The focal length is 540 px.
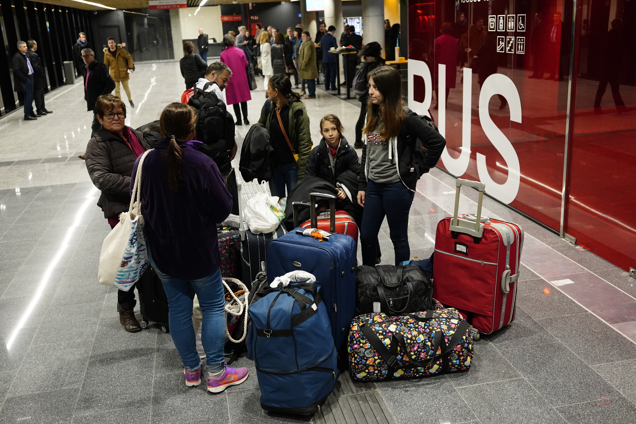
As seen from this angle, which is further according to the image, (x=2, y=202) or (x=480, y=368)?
(x=2, y=202)

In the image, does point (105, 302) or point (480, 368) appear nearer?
point (480, 368)

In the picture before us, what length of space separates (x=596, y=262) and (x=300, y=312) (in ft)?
9.28

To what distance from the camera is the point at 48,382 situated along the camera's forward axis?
9.96ft

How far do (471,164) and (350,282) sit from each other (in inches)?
149

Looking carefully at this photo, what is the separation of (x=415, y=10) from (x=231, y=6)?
28.1 m

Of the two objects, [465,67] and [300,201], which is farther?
[465,67]

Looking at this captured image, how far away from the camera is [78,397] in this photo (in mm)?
2895

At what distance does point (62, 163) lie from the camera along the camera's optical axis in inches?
327

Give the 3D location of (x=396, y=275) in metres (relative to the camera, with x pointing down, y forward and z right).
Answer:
(0.37, 3.16, 0.46)

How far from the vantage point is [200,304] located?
279 centimetres

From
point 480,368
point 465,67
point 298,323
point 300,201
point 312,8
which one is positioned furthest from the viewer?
point 312,8

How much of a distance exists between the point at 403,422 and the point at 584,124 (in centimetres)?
301

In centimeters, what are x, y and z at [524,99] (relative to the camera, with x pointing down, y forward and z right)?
(-105, 507, 193)

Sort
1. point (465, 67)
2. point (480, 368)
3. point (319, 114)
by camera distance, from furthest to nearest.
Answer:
point (319, 114) > point (465, 67) > point (480, 368)

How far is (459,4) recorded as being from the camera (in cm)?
604

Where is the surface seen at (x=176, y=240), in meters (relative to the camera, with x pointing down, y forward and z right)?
(0.13, 2.54, -0.67)

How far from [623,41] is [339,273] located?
277 centimetres

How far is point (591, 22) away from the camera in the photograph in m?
4.14

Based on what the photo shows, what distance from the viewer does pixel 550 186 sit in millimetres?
4848

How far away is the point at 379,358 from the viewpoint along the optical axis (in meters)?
2.82

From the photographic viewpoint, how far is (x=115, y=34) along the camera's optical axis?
105ft

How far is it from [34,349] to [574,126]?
170 inches
